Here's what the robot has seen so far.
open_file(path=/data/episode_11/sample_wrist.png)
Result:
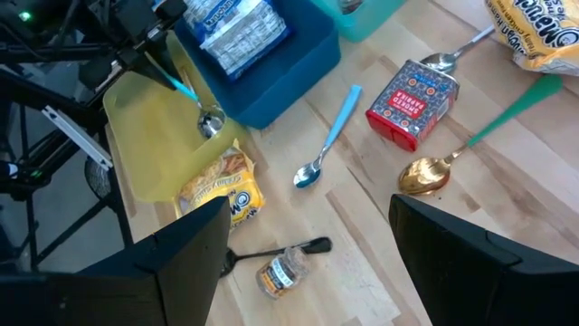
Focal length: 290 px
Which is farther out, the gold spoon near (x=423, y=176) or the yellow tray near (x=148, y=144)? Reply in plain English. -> The more distant is the yellow tray.
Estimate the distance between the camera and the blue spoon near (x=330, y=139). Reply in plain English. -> Close to 0.390m.
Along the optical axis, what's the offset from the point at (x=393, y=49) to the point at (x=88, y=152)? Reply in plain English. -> By about 0.172m.
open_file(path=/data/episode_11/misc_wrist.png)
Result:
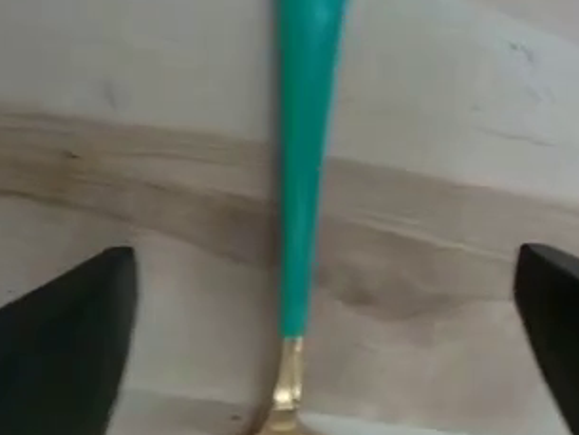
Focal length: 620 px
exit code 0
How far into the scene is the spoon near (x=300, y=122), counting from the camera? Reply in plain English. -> 0.101m or so.
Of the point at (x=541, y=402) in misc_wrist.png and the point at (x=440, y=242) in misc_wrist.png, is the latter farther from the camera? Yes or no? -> No.
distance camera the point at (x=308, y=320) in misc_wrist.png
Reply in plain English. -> 0.120m, roughly.
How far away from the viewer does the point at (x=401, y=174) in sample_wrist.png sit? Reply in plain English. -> 0.326m or so.
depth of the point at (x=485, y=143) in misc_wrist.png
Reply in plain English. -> The camera is 0.112m from the point at (x=485, y=143) in misc_wrist.png.
